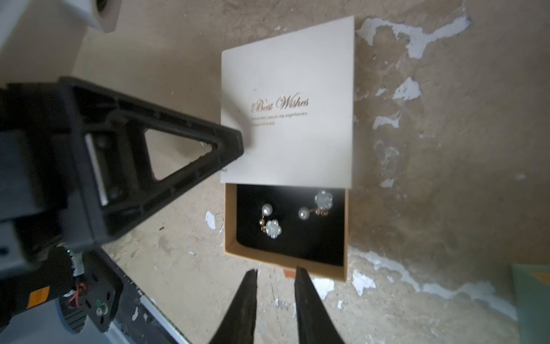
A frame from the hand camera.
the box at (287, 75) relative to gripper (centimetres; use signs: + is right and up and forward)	(0.8, 8.4, 7.2)
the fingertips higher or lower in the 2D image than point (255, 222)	lower
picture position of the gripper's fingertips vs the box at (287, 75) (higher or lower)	lower
